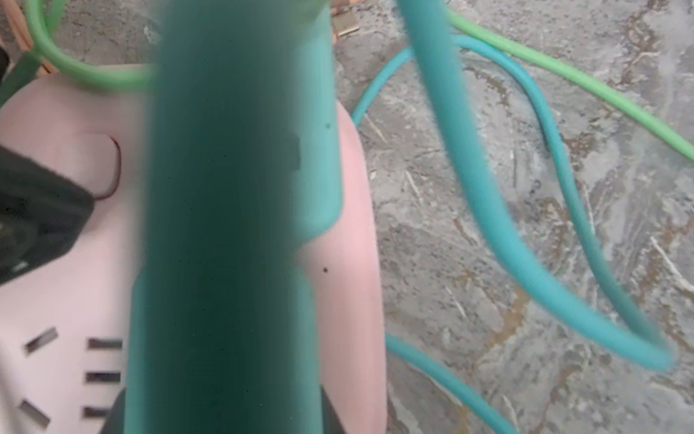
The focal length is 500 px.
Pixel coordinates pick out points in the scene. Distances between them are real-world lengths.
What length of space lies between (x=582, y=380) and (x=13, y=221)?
0.511 ft

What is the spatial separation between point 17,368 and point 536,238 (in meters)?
0.147

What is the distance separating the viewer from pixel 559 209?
17.7 centimetres

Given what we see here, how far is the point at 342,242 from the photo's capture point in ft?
0.371

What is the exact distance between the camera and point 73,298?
0.105 metres

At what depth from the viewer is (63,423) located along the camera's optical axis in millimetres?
102

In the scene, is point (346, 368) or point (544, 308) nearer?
point (346, 368)

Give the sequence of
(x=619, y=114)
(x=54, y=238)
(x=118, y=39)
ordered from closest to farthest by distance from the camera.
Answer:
(x=54, y=238)
(x=118, y=39)
(x=619, y=114)

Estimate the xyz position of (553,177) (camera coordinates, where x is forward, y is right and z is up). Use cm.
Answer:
(17.8, 6.0, 1.3)

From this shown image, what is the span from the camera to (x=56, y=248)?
9.0 centimetres

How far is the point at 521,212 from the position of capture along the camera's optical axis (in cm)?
17.4

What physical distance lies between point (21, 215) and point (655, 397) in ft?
0.566

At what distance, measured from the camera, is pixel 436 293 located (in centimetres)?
16.3

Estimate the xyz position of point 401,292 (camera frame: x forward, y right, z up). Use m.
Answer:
(0.160, 0.013, -0.020)

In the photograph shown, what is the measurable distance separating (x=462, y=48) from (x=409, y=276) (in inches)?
2.91

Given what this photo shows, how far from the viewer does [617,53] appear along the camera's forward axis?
192 millimetres

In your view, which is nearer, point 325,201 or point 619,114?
point 325,201

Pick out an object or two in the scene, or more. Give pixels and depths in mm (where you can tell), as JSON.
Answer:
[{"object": "pink power strip", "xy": [65, 304], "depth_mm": 105}, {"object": "teal plug", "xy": [218, 279]}]
